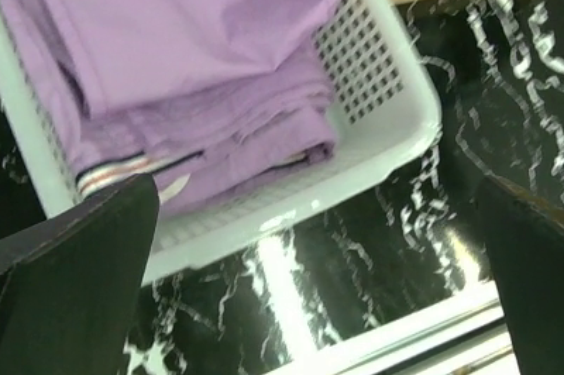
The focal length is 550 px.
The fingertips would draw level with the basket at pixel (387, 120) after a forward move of 7.4in.
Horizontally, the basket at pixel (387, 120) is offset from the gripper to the right.
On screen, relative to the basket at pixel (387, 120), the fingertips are lower.
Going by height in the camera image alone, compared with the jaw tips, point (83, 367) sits lower.
